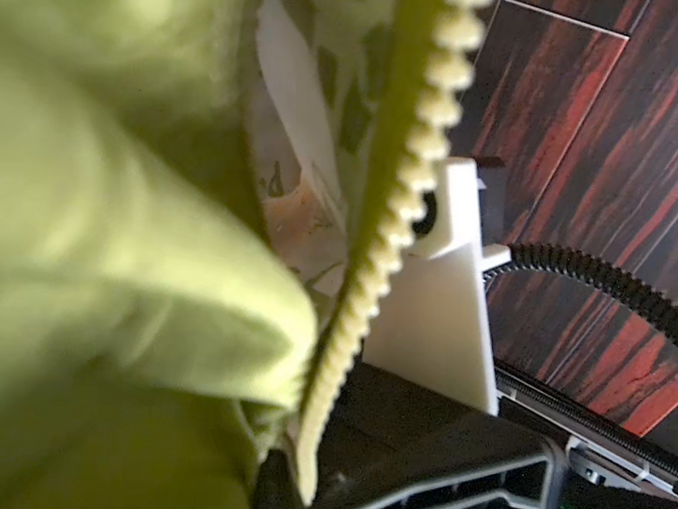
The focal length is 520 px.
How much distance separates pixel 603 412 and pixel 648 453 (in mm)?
59

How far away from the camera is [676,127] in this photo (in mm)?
524

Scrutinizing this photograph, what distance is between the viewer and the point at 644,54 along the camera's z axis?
1.640ft

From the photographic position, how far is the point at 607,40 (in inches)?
19.81

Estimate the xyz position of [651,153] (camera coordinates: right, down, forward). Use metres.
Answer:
(0.286, -0.093, 0.546)

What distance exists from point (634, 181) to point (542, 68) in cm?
13.6

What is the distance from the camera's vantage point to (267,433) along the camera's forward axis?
9.7 centimetres

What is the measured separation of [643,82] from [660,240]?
0.16 meters

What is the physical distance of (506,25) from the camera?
20.63 inches

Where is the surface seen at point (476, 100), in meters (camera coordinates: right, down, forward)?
(0.141, -0.155, 0.576)

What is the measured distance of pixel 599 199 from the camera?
58.8cm

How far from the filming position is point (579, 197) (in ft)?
1.95

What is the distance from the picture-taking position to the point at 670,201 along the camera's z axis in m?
0.56

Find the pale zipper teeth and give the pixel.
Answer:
(457, 16)
